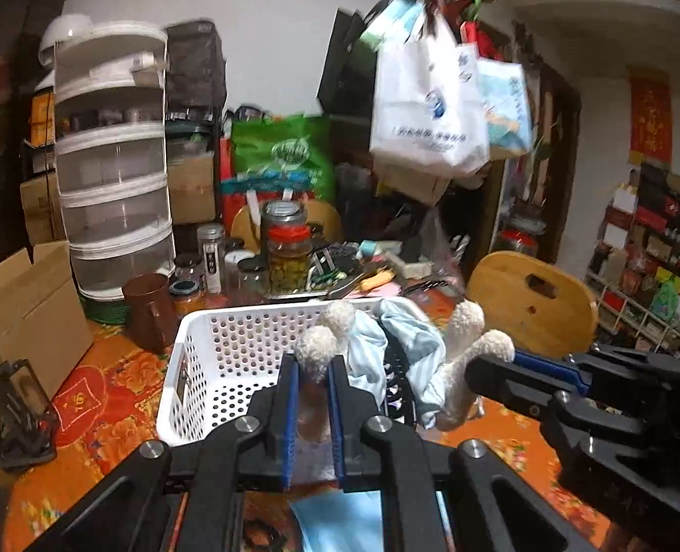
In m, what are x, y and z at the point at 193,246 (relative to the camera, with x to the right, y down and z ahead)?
(-0.488, -0.102, 0.953)

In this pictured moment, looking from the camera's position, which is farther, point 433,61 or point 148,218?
point 433,61

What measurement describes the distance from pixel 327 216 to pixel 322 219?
21 mm

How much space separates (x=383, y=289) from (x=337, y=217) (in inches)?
18.77

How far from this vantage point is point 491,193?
6.473 ft

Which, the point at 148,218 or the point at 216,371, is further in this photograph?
the point at 148,218

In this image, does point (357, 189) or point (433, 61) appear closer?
point (433, 61)

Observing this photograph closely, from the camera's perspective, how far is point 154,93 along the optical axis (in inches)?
17.06

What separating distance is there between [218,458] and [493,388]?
4.31 inches

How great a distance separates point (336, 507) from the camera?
0.773ft

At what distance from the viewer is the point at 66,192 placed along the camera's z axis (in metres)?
0.38

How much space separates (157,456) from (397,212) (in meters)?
1.13

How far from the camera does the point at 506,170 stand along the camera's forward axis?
1.94m

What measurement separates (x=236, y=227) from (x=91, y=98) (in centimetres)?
69.1

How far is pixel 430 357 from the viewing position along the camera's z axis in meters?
0.14

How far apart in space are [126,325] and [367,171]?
1027 mm

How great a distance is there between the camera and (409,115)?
2.244 ft

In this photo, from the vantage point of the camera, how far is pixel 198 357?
35.4cm

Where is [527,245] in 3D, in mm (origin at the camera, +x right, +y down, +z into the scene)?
(1329, -220, 1888)

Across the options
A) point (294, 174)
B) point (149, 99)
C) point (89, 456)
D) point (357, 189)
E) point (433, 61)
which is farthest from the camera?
point (357, 189)

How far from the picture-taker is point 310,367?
11.9cm

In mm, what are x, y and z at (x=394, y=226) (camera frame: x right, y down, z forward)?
(195, -175, 1084)

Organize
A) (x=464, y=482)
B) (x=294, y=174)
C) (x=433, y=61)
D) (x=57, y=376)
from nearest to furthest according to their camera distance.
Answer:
(x=464, y=482)
(x=57, y=376)
(x=433, y=61)
(x=294, y=174)
